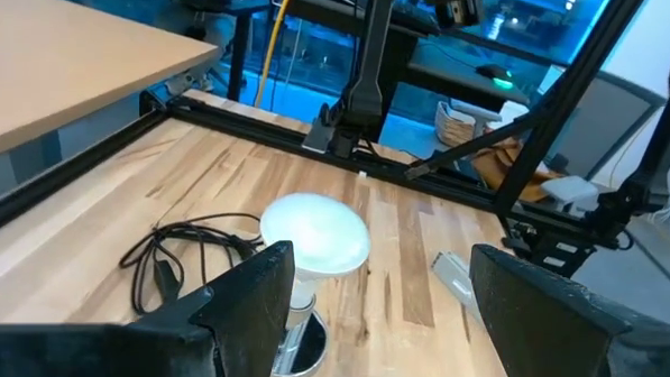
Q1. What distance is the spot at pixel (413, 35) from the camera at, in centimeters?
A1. Looks like 102.5cm.

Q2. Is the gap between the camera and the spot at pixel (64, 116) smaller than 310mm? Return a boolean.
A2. false

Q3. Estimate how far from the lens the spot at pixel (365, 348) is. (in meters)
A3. 0.410m.

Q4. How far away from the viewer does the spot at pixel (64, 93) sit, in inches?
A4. 24.4in, roughly.

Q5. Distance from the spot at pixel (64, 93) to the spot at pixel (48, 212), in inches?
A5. Around 10.4in, point to point.

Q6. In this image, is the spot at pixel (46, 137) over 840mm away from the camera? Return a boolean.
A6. false

